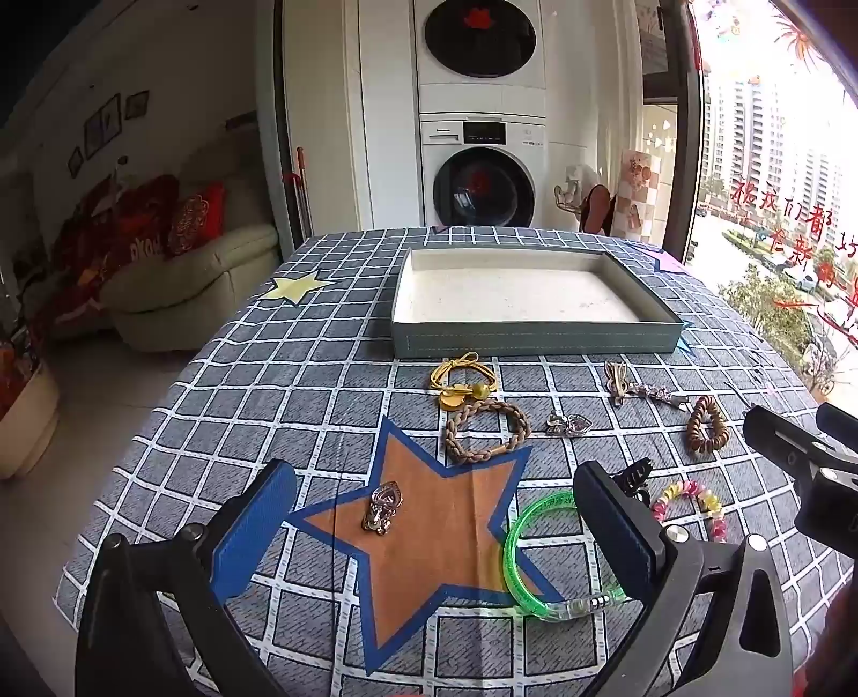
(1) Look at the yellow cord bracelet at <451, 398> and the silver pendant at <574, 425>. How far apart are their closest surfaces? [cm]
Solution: 4.7cm
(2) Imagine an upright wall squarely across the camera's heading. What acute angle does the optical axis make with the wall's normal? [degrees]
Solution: 35 deg
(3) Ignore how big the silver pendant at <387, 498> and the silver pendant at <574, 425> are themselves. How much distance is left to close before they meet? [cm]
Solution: 10.8cm
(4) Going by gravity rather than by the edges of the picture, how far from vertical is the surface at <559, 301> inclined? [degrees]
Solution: 89 deg
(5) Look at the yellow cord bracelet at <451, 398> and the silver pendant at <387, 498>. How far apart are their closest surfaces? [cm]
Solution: 7.2cm
